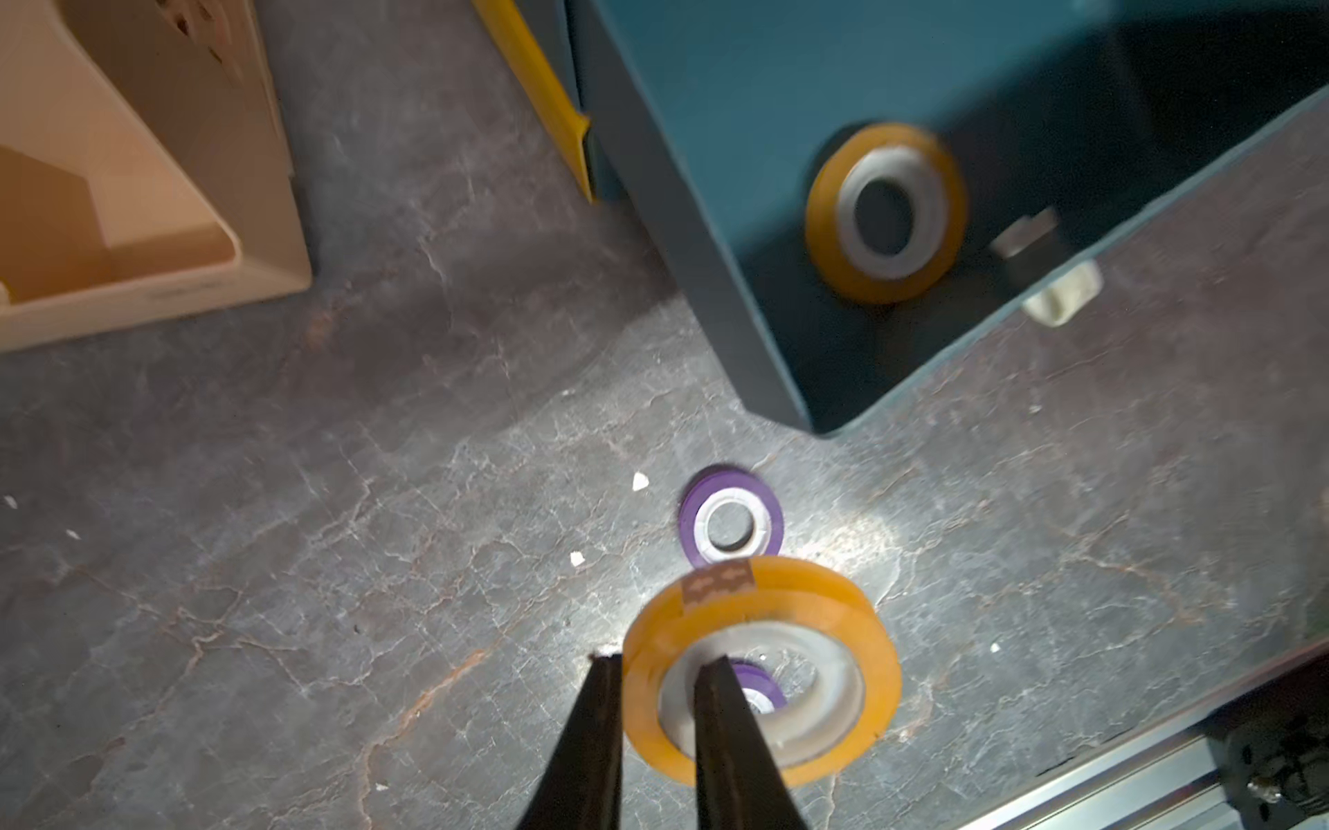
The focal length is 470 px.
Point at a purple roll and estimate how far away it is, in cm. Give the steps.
Location: (722, 488)
Opposite edges: (678, 524), (780, 506)
Apparent size = √((780 − 678)² + (524 − 506)²) = 104 px
Physical size ≈ 5.2 cm
Distance = focal length × physical size / apparent size = 470 × 5.2 / 104 = 23.5 cm
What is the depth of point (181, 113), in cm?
16.0
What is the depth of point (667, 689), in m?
0.08
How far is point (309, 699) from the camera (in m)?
0.23
